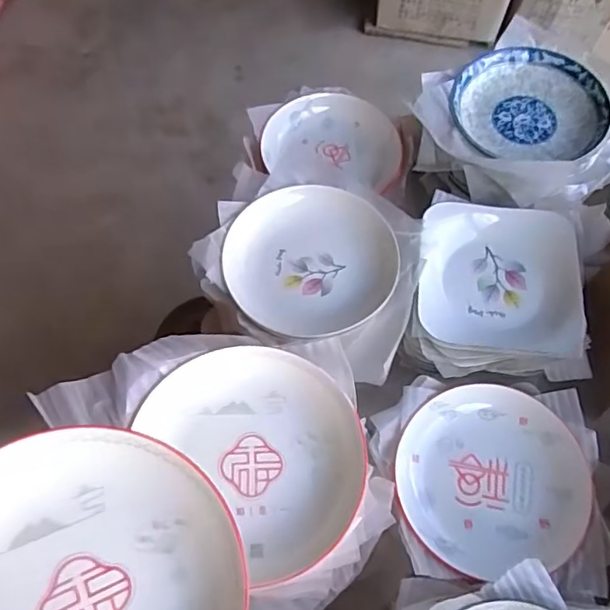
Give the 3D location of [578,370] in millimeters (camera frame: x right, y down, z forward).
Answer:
(309, 75, 620)

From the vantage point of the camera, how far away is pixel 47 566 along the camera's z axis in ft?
1.158

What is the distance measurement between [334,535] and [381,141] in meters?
0.567

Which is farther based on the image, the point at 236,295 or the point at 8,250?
the point at 8,250

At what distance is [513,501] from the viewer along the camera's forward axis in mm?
581

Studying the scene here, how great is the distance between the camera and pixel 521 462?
596 mm

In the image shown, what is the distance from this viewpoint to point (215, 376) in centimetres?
51.8

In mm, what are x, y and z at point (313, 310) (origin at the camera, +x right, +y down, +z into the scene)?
(10, 7, 629)

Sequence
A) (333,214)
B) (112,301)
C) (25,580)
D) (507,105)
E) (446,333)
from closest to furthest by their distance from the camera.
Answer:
(25,580)
(446,333)
(333,214)
(507,105)
(112,301)

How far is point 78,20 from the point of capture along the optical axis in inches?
73.63

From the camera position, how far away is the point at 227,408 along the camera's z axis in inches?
20.59

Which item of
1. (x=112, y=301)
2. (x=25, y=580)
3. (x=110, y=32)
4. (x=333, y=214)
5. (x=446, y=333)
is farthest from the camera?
(x=110, y=32)

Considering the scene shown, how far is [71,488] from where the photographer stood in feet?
1.219

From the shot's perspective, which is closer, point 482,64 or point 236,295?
point 236,295

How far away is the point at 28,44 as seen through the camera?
74.85 inches

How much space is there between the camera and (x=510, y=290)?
0.644 meters

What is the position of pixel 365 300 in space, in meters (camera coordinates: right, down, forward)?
(0.068, -0.004, 0.621)

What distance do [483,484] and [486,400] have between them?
0.297ft

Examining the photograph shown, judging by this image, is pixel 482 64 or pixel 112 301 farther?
pixel 112 301

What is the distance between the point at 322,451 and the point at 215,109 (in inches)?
55.61

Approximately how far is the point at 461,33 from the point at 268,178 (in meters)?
1.415

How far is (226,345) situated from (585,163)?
0.503 metres

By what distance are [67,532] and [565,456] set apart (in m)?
0.485
